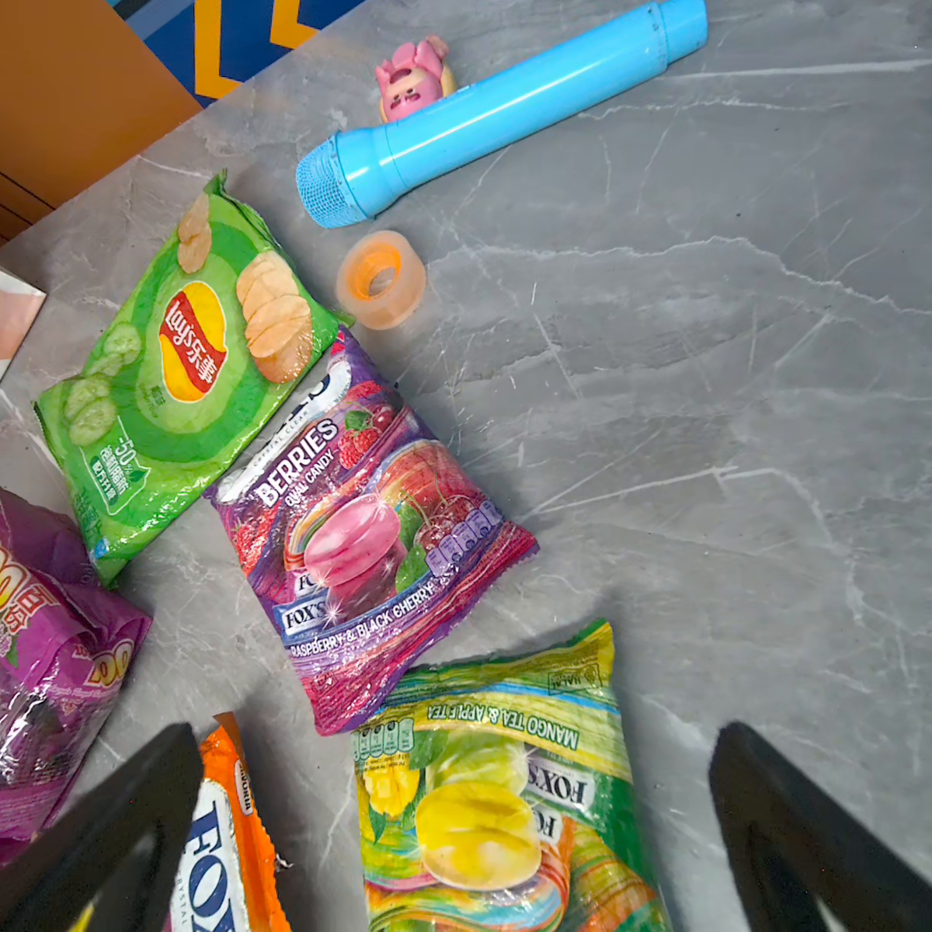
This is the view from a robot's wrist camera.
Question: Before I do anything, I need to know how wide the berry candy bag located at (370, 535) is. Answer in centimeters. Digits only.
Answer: 11.7

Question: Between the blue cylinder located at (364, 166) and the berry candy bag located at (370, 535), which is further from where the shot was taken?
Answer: blue cylinder

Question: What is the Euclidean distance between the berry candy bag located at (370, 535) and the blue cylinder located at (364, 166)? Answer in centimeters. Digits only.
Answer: 19.8

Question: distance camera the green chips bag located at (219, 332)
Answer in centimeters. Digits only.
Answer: 33.9

